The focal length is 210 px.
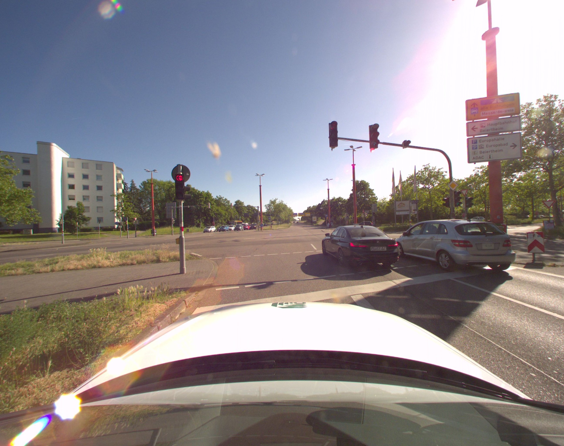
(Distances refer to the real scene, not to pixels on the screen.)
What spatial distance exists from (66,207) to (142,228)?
17.1 metres

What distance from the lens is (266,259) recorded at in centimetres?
928

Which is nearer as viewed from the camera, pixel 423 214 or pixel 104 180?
pixel 104 180

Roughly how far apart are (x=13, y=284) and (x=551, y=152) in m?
42.8

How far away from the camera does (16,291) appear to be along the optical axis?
5432mm

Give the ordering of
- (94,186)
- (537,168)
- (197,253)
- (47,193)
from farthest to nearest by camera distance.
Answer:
(94,186)
(47,193)
(537,168)
(197,253)

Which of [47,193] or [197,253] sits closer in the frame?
[197,253]

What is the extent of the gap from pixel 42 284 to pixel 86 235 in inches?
2000

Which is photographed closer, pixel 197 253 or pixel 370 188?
pixel 197 253

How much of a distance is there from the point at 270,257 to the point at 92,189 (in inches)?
2660

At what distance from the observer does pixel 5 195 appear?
3344 centimetres

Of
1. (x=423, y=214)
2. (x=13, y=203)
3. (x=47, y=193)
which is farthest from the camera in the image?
(x=423, y=214)

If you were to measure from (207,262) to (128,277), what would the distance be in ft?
9.32

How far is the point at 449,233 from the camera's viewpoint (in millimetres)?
6559

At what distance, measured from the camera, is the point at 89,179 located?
5456cm

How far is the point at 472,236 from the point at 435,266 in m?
1.60

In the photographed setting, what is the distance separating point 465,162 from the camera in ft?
32.5

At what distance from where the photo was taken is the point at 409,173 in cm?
3854

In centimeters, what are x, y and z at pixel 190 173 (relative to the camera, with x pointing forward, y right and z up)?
(705, -319, 158)

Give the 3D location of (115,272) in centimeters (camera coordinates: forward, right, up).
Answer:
(721, -583, -172)

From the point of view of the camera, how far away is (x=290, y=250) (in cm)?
1199

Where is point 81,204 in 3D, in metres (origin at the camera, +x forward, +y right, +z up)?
(45.22, -43.78, 3.61)

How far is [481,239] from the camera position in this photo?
593 cm
